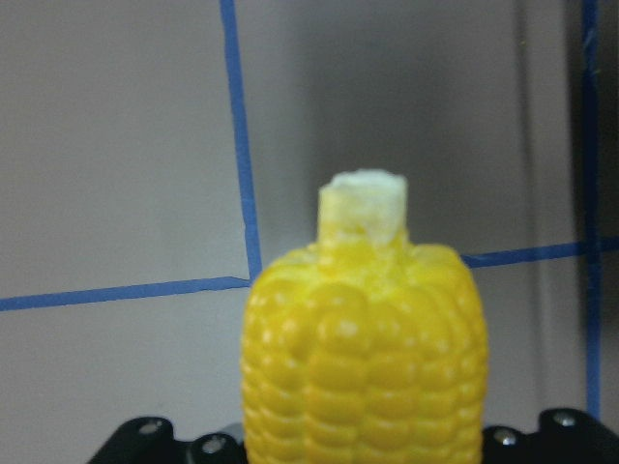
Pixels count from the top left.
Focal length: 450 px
Q1. what depth is pixel [467, 55] at
(in inches)
A1. 13.0 inches

Q2. How far is pixel [111, 159] from me, looking through this camera? (in inches)
A2. 13.5 inches

Q3. Roughly how far is pixel [199, 247] from pixel [36, 287] in the actual scene? (in inches)
A3. 5.3 inches

Q4. Can you tell how far pixel [353, 217] is from the camera? (in inches)
A4. 4.7 inches

Q5. Estimate the true distance between pixel [111, 159] and pixel [467, 55]. (in inches)
A5. 11.0 inches

